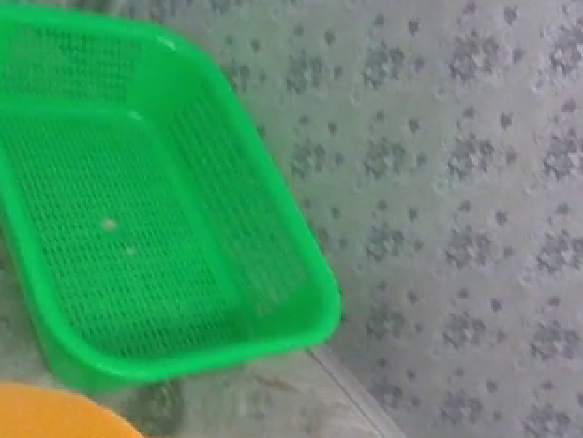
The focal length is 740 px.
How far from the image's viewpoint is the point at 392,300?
74.0 cm

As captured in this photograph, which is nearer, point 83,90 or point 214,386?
point 214,386

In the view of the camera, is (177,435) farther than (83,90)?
No

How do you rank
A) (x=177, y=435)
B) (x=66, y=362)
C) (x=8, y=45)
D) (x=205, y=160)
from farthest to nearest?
(x=205, y=160), (x=8, y=45), (x=177, y=435), (x=66, y=362)

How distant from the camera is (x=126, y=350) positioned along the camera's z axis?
60.6 cm

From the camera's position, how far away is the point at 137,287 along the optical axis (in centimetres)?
65.4

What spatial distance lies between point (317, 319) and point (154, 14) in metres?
0.40

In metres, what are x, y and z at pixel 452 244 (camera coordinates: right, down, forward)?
(0.151, 0.024, 0.684)

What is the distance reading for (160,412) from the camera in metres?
0.59

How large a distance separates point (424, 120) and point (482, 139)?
5.7 cm

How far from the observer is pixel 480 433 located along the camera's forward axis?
72.4 cm

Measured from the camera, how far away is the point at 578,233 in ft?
2.02

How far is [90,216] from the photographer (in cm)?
67.4

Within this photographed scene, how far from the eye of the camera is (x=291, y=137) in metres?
0.75

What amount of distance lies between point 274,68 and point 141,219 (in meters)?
0.20

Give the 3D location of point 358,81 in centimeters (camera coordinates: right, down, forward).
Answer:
(6.3, -12.8, 69.3)

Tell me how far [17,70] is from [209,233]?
0.763ft

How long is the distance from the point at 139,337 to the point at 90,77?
27.9 centimetres

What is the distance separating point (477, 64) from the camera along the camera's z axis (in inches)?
24.55

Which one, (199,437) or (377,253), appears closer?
(199,437)

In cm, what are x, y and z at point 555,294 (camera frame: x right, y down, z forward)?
(23.3, 6.7, 64.0)

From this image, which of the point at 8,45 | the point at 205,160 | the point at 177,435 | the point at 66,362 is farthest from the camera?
the point at 205,160

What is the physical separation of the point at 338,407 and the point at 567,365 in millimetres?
214
